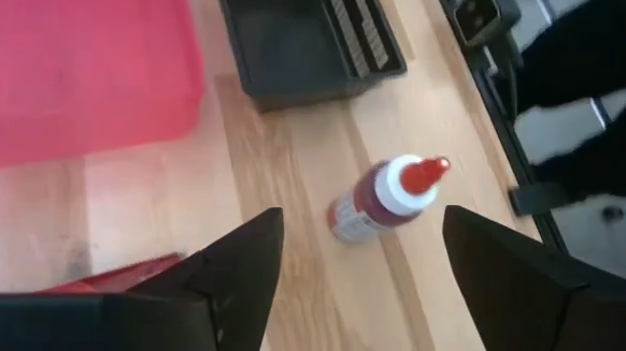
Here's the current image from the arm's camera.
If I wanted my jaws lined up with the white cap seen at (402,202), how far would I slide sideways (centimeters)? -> 2.0 cm right to line up with the white cap seen at (402,202).
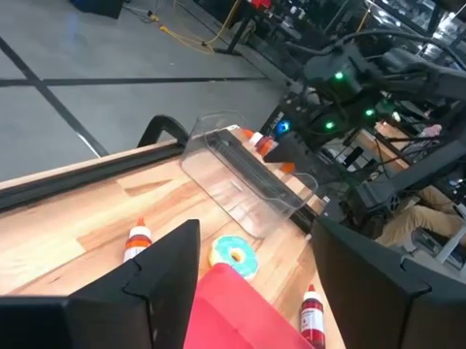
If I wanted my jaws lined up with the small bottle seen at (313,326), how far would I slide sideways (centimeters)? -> 10.9 cm right to line up with the small bottle seen at (313,326).
